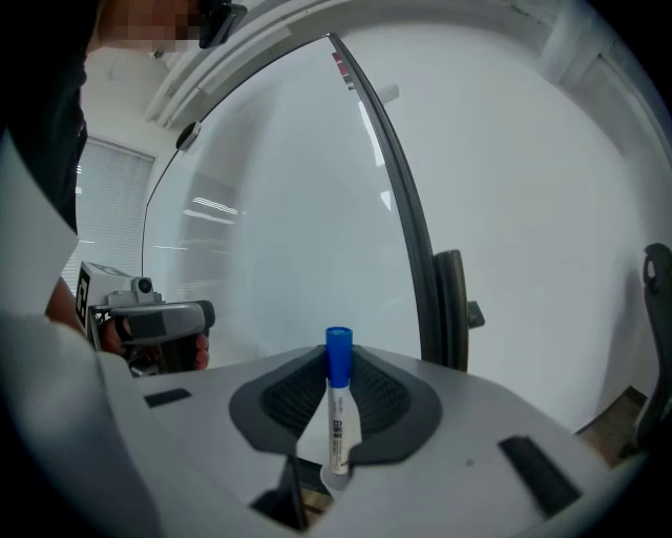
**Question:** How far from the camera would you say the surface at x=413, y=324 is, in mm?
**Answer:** Its depth is about 129 mm.

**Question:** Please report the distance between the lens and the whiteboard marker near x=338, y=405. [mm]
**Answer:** I'd say 99 mm.

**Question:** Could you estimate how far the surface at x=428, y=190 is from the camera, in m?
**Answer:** Its depth is about 0.127 m.

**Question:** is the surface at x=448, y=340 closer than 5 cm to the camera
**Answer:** no

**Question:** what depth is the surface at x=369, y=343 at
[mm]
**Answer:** Roughly 142 mm from the viewpoint.

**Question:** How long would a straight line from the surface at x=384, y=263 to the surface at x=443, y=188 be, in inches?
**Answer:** roughly 3.6 in

